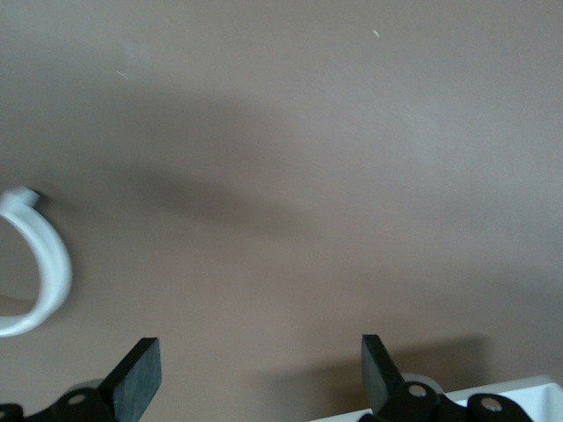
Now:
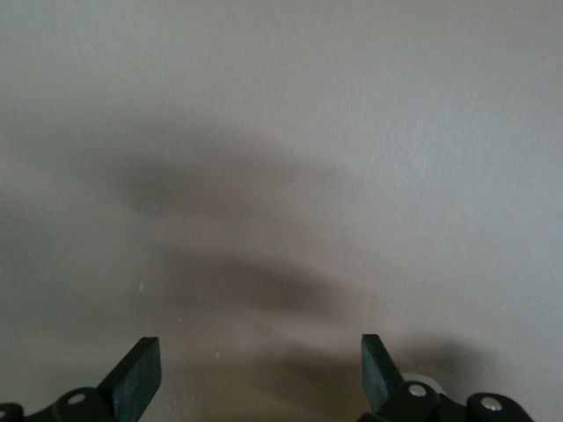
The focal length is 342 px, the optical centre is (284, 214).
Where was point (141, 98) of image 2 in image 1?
[297, 234]
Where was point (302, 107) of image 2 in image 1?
[384, 231]
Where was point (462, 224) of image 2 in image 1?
[468, 278]
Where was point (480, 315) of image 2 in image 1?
[479, 320]
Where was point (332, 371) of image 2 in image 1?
[403, 355]
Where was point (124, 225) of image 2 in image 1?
[289, 297]
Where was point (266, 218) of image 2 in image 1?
[366, 286]
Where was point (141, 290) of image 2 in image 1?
[299, 327]
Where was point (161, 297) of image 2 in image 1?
[310, 330]
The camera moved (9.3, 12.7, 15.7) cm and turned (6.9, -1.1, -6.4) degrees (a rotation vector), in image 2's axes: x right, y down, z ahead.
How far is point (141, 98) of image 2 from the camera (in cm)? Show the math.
Match in image 1: (297, 234)
Lens distortion: small
With the camera's turn undone = (297, 234) rotated by (-6.9, 1.1, 6.4) degrees = (299, 278)
Parallax in y = 278 - 98 = 180 px
Pixels from centre = 278 - 214 = 64 px
Depth = (focal length × move down - pixels from centre × move ahead) / parallax = (342 × 12.7 - 64 × 15.7) / 180 = (4343.4 - 1004.8) / 180 = 3338.6 / 180 = 18.5 cm
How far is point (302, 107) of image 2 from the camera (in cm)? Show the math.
Match in image 1: (384, 231)
Lens distortion: small
With the camera's turn undone = (384, 231) rotated by (-6.9, 1.1, 6.4) degrees = (388, 285)
Parallax in y = 285 - 107 = 178 px
Pixels from centre = 285 - 214 = 71 px
Depth = (focal length × move down - pixels from centre × move ahead) / parallax = (342 × 12.7 - 71 × 15.7) / 178 = (4343.4 - 1114.7) / 178 = 3228.7 / 178 = 18.1 cm
